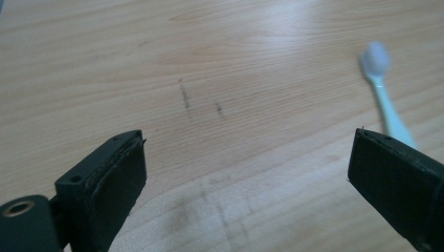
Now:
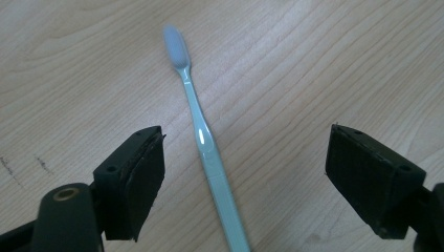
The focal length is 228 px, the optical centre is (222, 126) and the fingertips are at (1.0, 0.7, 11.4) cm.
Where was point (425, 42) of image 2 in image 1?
out of view
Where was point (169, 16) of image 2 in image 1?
[363, 45]
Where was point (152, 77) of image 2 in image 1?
[342, 78]
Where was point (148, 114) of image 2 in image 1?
[334, 102]
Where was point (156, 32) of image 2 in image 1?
[350, 52]
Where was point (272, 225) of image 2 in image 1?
out of view
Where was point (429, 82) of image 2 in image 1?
out of view
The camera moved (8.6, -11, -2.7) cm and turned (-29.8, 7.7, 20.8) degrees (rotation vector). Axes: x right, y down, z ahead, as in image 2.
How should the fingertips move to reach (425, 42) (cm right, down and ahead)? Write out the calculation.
Match in image 1: out of view, so can't triangulate
Estimated depth: about 16.0 cm
Right of the camera: about 14.4 cm
Down from the camera: about -5.9 cm
Offset = (right, down, depth) - fingertips = (14.4, -5.9, 16.0) - (1.0, 0.7, 11.4) = (13.4, -6.6, 4.6) cm
Between the fingers? no
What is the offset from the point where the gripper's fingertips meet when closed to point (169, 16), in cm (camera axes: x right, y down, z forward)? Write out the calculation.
Match in image 1: (363, 45)
Lens distortion: small
Without the rotation = (363, 45) rotated by (29.8, -7.7, -20.8) degrees = (303, -192)
Disparity in y = -192 - 16 = -208 px
Pixels from centre = -192 - 126 = -318 px
Depth = (focal length * move down - pixels from centre * move ahead) / disparity = (228 * (-11) - (-318) * (-2.7)) / (-208) = (-2508 - 858.6) / (-208) = -3366.6 / (-208) = 16.2 cm
Right of the camera = (x - centre x) * depth / focal length = (169 - 222) * 16.2 / 228 = -3.8 cm
Down from the camera = (y - centre y) * depth / focal length = (16 - 126) * 16.2 / 228 = -7.8 cm
Offset = (right, down, depth) - fingertips = (-3.8, -7.8, 16.2) - (1.0, 0.7, 11.4) = (-4.8, -8.5, 4.8) cm
Between the fingers? no
